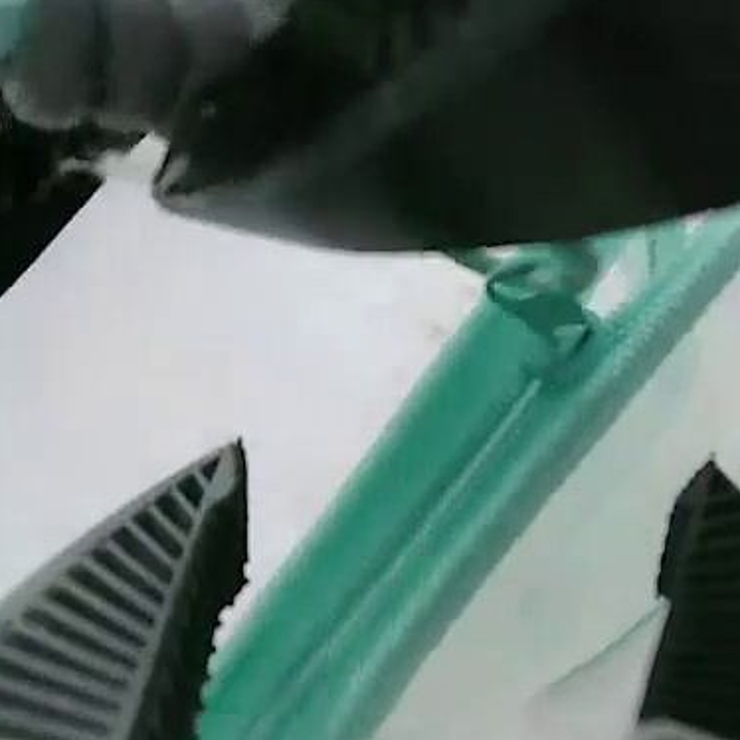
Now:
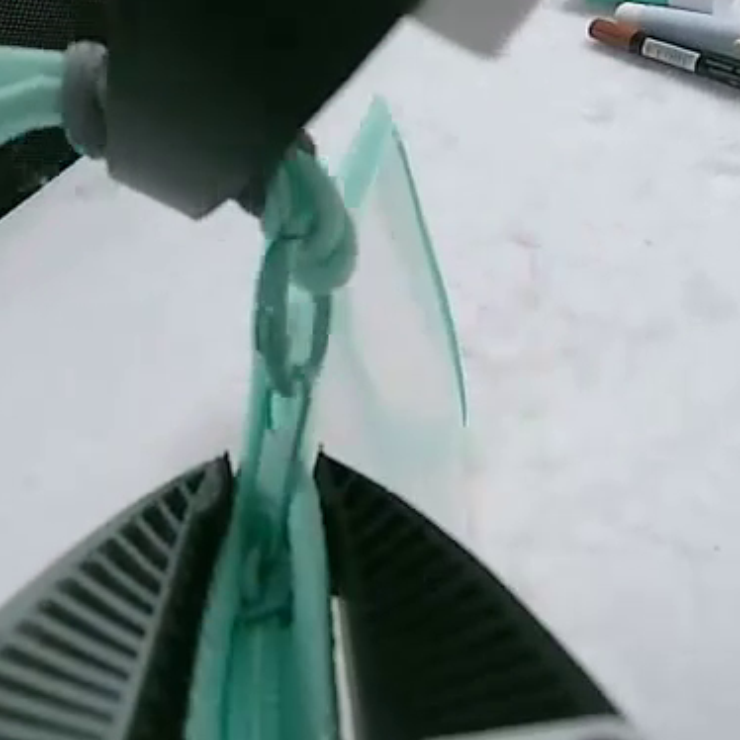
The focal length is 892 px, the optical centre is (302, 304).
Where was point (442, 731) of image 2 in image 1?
on the gripper
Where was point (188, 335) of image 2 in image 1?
[277, 367]
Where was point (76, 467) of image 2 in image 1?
hidden
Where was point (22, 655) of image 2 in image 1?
on the gripper
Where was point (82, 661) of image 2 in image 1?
on the gripper
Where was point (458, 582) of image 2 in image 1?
on the gripper
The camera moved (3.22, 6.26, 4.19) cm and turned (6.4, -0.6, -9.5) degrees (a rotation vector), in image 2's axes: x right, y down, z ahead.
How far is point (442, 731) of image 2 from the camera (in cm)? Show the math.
In image 1: it moves with the camera, so can't triangulate
Depth ≈ 8.4 cm
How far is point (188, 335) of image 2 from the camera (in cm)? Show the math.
In image 1: (277, 367)
Lens distortion: small
With the camera's turn undone = (277, 367) rotated by (-6.4, 0.6, 9.5) degrees = (268, 464)
Disparity in y = 464 − 335 = 129 px
Pixels from centre = 464 − 304 = 160 px
Depth = (focal length × move down − pixels from centre × move ahead) ÷ disparity = (892 × 6.26 − 160 × 4.19) ÷ 129 = (5583.92 − 670.4) ÷ 129 = 4913.52 ÷ 129 = 38.1 cm
